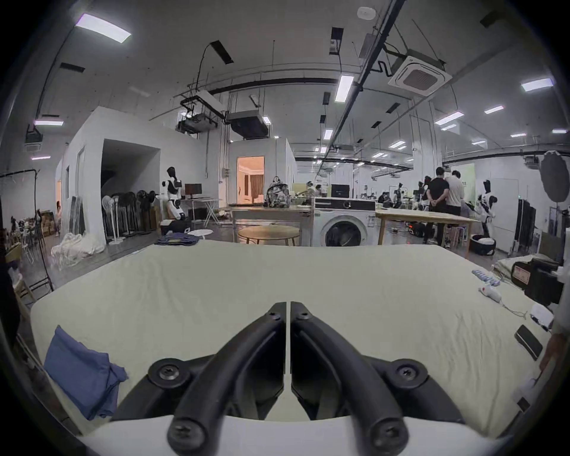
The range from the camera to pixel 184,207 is 5.08m.
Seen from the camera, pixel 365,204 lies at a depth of 1.43m.
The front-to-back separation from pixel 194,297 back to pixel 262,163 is 6.26m.
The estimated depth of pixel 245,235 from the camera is 1.79m.
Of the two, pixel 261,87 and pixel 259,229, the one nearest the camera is pixel 259,229.
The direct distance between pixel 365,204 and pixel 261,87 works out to 6.40m.
